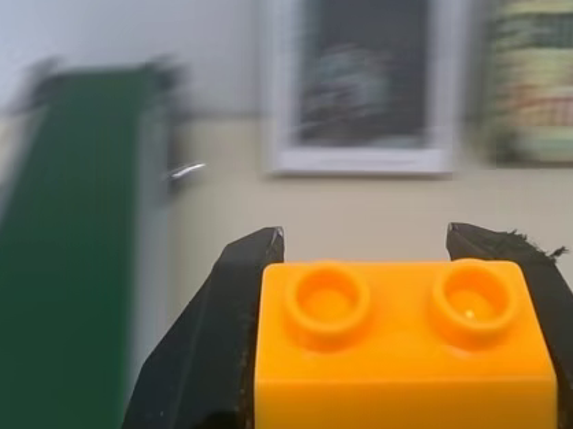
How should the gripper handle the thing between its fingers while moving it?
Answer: Keep a steady, even grip on both sides so it doesn't slip or tilt.
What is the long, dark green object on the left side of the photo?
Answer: It looks like a conveyor belt.
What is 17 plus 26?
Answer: It's 43.
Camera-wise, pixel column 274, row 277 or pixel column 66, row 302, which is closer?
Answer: The closer one is pixel column 274, row 277.
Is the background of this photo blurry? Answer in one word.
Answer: Yes
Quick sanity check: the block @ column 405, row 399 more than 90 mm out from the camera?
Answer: Nope.
